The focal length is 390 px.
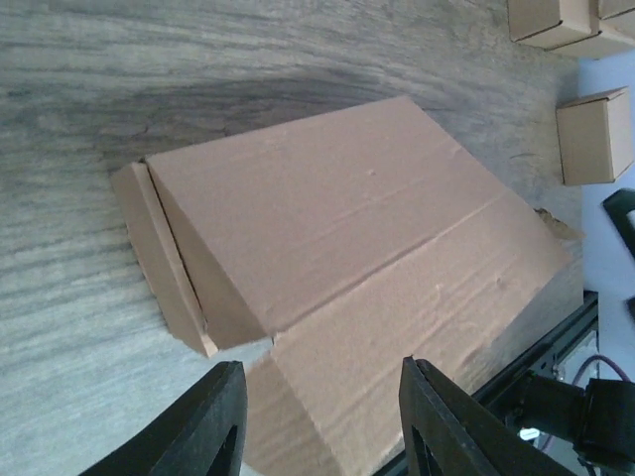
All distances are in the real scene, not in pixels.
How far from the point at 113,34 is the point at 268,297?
0.520 ft

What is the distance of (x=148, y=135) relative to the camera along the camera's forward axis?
0.20 meters

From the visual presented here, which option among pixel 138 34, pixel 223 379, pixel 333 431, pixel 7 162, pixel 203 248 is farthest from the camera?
pixel 138 34

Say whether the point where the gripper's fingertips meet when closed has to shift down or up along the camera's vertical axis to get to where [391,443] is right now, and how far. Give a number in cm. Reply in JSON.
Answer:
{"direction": "down", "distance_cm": 3.1}

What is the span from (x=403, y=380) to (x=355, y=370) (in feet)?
0.14

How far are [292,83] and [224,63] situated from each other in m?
0.05

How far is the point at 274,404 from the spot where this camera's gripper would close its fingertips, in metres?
0.04

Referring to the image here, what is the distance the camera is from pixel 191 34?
21.6cm

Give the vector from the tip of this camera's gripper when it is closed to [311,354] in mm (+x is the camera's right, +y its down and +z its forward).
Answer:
(-4, 3, 36)

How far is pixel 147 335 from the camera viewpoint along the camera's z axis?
0.678ft

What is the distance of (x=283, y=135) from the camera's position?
0.19m

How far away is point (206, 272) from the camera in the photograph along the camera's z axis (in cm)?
15.0

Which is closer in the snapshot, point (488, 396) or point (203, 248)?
point (203, 248)

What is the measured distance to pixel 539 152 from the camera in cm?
50.9

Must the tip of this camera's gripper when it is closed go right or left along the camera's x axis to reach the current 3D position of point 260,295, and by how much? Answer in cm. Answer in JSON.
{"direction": "left", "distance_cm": 2.2}

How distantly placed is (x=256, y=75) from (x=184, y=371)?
0.18 meters

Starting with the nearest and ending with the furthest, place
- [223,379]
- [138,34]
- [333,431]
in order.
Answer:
[223,379]
[333,431]
[138,34]

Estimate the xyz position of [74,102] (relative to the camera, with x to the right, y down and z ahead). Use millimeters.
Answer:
(-117, -66, 182)

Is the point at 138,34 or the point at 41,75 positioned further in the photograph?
the point at 138,34

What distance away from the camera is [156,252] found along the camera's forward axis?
0.17m

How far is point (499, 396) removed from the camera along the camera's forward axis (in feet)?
1.44

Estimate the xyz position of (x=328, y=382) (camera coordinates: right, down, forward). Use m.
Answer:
(0.002, 0.046, 0.128)

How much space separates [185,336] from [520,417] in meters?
0.44

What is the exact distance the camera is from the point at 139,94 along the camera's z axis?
200 mm

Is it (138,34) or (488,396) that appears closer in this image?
(138,34)

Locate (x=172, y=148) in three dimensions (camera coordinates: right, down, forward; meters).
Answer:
(-0.081, -0.051, 0.211)

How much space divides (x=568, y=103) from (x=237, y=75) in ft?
1.75
